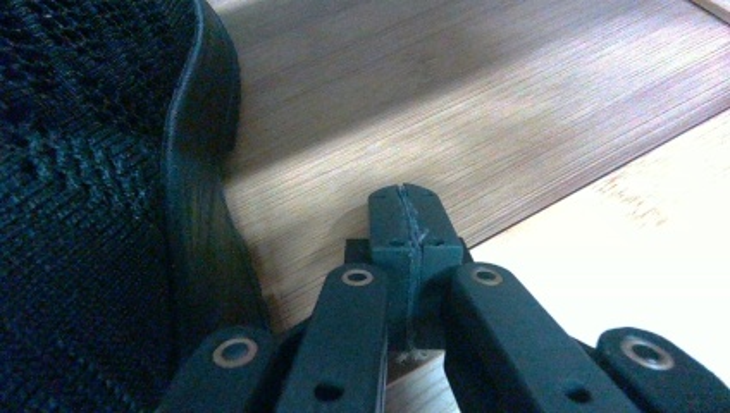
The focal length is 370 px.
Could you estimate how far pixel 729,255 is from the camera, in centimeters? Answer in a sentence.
The distance from the camera to pixel 729,255 is 10.5 centimeters.
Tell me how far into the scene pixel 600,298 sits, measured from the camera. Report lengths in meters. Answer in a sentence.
Pixel 600,298 sits 0.103 meters from the camera.
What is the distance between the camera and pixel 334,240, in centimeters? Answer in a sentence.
The distance from the camera to pixel 334,240 is 11.6 centimeters.
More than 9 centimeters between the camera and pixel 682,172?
yes
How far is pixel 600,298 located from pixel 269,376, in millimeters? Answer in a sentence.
From pixel 600,298 to pixel 269,376 it is 94 millimeters.
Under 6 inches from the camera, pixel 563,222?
yes
